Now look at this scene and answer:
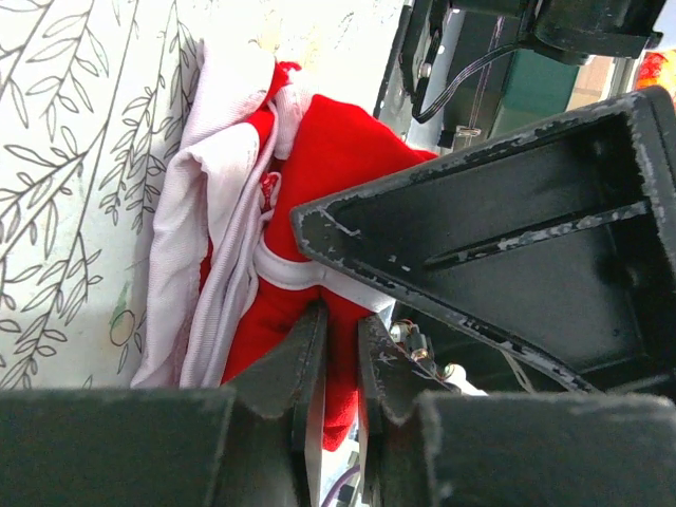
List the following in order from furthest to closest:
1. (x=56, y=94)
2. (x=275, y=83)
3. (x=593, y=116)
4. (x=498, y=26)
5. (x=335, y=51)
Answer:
1. (x=498, y=26)
2. (x=335, y=51)
3. (x=275, y=83)
4. (x=593, y=116)
5. (x=56, y=94)

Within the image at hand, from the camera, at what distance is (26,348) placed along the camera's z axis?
0.260ft

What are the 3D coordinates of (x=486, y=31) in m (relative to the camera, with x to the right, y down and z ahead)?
(0.188, -0.281, 0.570)

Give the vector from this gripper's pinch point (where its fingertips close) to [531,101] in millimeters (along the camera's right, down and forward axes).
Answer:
(274, -235, 489)

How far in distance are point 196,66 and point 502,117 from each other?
0.634 metres

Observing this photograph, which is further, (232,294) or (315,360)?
(232,294)

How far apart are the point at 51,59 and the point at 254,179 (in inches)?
2.13

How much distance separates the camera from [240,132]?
109 mm

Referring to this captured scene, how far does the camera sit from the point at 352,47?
207mm

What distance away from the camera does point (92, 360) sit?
9.7 centimetres

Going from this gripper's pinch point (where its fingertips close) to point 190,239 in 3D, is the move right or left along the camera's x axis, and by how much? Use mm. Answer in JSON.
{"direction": "left", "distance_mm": 38}

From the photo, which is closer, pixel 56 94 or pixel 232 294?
pixel 56 94

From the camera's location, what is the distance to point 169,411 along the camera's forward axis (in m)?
0.033

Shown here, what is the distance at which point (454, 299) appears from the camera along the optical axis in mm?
112

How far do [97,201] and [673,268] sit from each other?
11.7 centimetres

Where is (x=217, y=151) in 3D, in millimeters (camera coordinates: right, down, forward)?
(-27, -23, 103)

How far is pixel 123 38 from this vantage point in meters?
0.082

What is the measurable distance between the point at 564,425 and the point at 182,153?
0.090 m

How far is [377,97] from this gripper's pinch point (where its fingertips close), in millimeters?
188

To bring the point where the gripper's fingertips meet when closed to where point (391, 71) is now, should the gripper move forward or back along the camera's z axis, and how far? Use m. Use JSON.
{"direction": "forward", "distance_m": 0.142}

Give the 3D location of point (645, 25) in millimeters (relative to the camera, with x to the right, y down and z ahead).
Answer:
(202, -149, 292)

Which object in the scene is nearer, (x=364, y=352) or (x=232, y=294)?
(x=364, y=352)

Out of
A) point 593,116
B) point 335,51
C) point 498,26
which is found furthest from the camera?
point 498,26

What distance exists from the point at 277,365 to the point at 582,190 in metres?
0.081

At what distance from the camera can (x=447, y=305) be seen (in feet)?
0.366

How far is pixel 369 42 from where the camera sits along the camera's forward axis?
22.9 cm

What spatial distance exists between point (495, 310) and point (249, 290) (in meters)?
0.070
